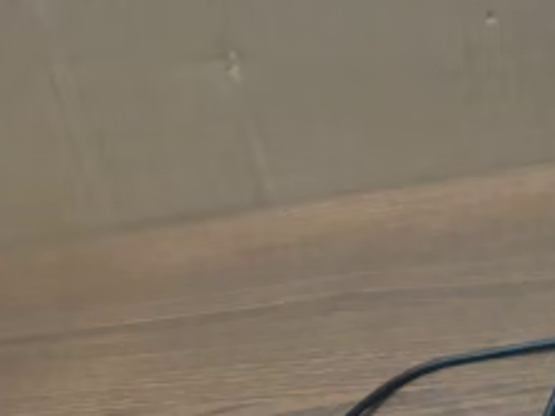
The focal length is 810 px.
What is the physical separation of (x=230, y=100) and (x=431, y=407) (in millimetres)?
323

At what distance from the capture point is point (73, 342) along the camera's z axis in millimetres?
533

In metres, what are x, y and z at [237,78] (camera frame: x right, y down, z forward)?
(-0.030, -0.099, 0.624)

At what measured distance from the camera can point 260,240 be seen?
60.4 cm

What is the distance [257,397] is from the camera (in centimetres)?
43.0

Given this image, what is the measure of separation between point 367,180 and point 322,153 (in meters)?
0.041

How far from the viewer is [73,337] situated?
0.537m

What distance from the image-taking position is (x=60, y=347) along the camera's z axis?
530 mm

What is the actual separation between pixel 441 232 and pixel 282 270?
0.111 metres

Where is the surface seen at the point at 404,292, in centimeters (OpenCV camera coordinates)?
(7.7, 5.2, 48.9)

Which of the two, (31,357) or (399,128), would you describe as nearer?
(31,357)

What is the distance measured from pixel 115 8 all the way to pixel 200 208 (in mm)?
172

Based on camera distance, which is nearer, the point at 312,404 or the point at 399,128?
the point at 312,404

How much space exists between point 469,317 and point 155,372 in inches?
7.24

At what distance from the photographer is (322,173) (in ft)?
2.109

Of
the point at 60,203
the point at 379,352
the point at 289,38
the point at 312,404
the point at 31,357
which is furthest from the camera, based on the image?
the point at 60,203

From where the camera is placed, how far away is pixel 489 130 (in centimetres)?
60.4

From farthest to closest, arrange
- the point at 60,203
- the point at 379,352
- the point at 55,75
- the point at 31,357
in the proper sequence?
1. the point at 60,203
2. the point at 55,75
3. the point at 31,357
4. the point at 379,352

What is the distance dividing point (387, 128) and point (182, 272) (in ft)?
0.619

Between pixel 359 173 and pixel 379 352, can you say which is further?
pixel 359 173

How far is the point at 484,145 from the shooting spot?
60.9 cm

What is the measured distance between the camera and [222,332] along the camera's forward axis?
0.497 meters

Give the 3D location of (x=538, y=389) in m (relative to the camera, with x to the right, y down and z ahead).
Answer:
(0.125, 0.087, 0.381)
